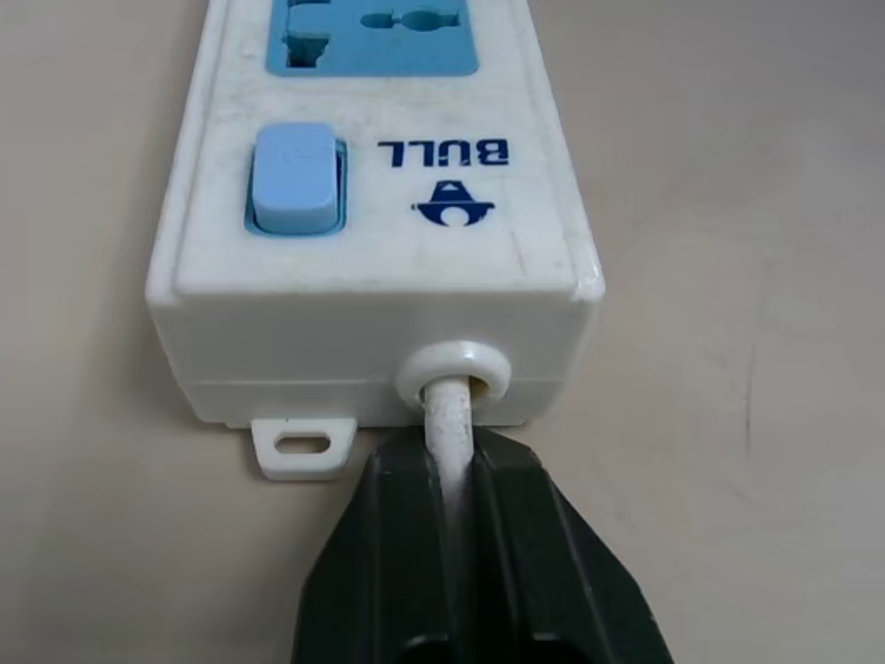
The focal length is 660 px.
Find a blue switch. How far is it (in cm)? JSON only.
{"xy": [295, 162], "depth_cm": 9.3}
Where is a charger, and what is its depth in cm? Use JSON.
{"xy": [372, 237], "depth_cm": 9.0}
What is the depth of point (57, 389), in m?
0.12
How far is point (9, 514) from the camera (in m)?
0.11
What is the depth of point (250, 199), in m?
0.09
